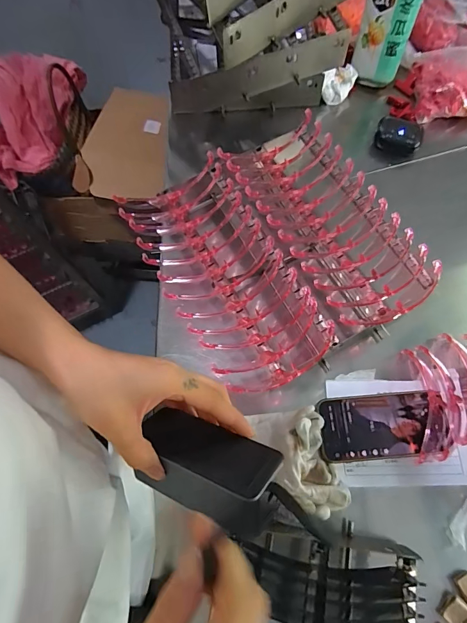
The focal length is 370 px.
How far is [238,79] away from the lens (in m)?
0.549

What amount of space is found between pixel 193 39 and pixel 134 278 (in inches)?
34.22

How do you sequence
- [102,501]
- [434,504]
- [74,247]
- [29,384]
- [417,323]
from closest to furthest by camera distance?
[102,501], [29,384], [434,504], [417,323], [74,247]

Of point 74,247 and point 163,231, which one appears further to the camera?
point 74,247

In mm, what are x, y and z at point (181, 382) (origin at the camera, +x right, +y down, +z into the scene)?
(-39, 57, 285)

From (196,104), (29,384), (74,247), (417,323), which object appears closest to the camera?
(29,384)

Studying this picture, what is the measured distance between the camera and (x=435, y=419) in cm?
42.9

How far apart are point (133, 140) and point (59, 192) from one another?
0.215 m

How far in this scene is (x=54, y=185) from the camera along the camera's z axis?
0.884 metres

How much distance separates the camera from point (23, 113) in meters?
0.834

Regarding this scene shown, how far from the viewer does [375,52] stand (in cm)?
60.6

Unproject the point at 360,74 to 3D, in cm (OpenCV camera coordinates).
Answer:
(22.2, -40.2, 64.2)

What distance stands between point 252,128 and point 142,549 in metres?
0.658

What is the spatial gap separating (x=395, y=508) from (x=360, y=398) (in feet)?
0.453

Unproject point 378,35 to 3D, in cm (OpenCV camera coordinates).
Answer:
(23.0, -42.7, 58.6)

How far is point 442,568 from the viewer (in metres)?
0.387

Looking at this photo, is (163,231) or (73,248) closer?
(163,231)

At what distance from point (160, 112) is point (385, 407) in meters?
0.854

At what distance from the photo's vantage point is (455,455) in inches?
16.72

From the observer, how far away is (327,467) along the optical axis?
0.411m

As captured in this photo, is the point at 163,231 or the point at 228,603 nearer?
the point at 228,603

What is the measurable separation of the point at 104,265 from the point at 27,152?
54.8 centimetres

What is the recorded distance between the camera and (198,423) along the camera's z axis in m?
0.326
